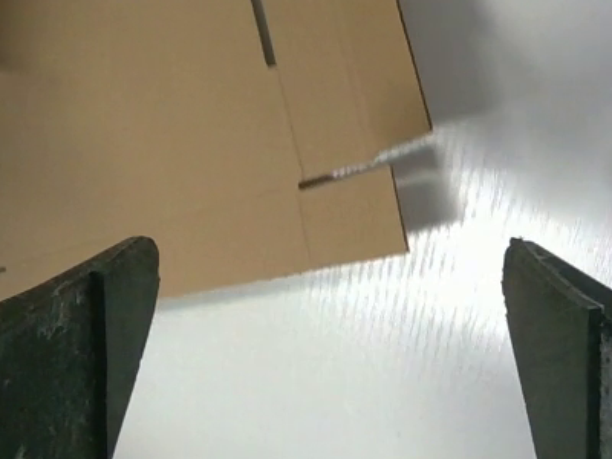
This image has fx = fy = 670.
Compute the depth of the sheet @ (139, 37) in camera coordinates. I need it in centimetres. 26.3
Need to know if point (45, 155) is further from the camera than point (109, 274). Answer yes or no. Yes.
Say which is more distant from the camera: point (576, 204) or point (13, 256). point (13, 256)
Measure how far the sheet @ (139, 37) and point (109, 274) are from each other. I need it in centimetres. 16.0
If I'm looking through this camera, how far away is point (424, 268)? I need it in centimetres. 21.5
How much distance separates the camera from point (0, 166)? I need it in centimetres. 33.8
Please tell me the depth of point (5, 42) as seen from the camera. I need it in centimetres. 31.4
